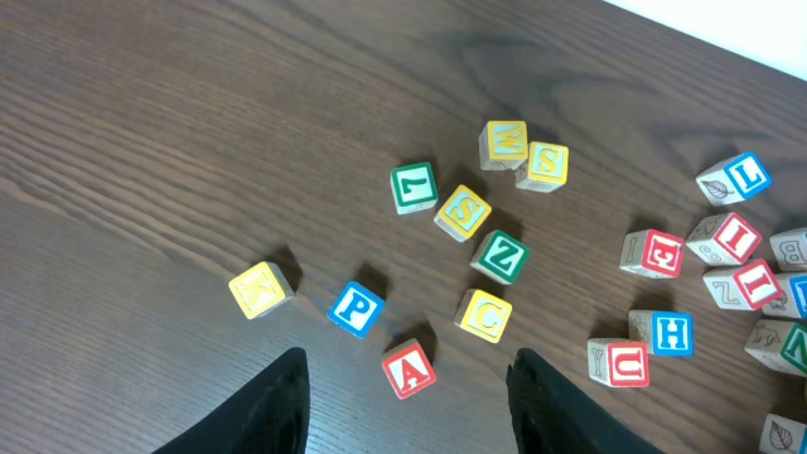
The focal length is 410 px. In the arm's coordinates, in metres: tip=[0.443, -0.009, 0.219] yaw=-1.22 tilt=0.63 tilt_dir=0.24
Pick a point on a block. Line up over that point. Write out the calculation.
Block: pixel (735, 178)
Going straight down, the gripper lands at: (381, 321)
Offset right in the picture ≈ 0.273 m
Offset up in the picture ≈ 0.112 m
Picture right, in the arm's axes = (cos(yaw), sin(yaw)) = (cos(-1.22), sin(-1.22)) = (0.344, -0.939)
Picture up, in the arm's axes = (-sin(yaw), cos(yaw)) = (0.939, 0.344)
Move = offset right × picture right + offset up × picture up = 0.273 × (0.344, -0.939) + 0.112 × (0.939, 0.344) = (0.199, -0.218) m
New position = tip + move = (0.443, -0.009) + (0.199, -0.218) = (0.642, -0.227) m
Length of the move = √(0.199² + (-0.218)²) = 0.295 m
Already lined up (within 0.02 m)? 0.295 ≥ 0.02, so no
